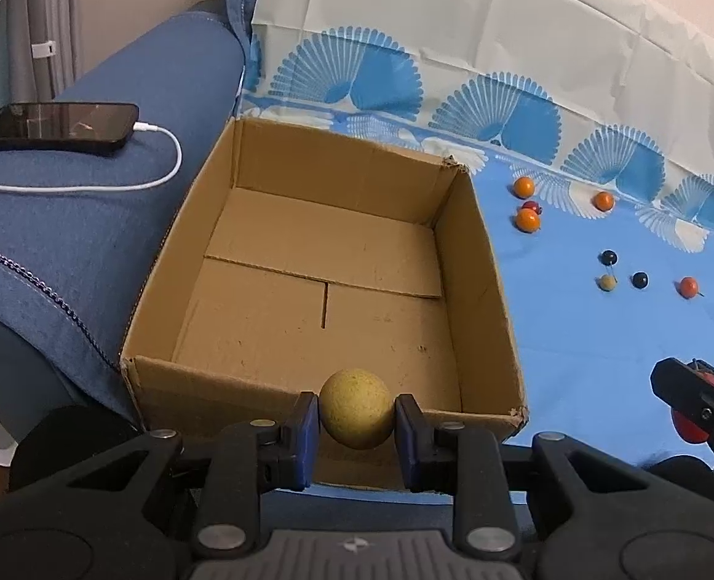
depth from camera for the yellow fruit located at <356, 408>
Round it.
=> I'd estimate 13 centimeters.
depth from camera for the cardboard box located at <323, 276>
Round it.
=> I'd estimate 49 centimeters.
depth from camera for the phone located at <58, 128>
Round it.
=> I'd estimate 33 centimeters.
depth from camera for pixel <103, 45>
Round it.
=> I'd estimate 86 centimeters.
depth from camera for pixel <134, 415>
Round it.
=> I'd estimate 31 centimeters.
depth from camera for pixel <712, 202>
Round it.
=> I'd estimate 88 centimeters.
